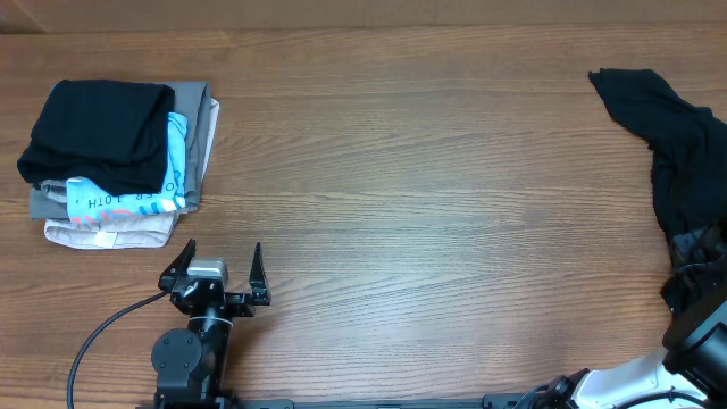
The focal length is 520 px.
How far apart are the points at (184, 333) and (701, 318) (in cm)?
53.1
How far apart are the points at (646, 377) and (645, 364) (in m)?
0.023
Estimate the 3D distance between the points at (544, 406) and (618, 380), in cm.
15.3
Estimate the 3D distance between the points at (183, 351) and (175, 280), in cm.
13.7
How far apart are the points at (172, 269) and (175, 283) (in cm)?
2.4
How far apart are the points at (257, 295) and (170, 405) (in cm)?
17.1
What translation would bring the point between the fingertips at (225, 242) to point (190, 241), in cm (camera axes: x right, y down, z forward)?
-4.8, -0.2, -0.9
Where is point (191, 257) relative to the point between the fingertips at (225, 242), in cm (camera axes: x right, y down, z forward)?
-4.9, 2.1, -0.1
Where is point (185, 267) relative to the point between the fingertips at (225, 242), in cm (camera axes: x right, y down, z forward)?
-5.6, 3.6, -0.7
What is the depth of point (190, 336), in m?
0.590
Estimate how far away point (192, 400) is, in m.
0.626
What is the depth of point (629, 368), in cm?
59.7
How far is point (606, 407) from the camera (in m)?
0.625
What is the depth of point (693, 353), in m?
0.474
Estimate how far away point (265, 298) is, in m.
0.724
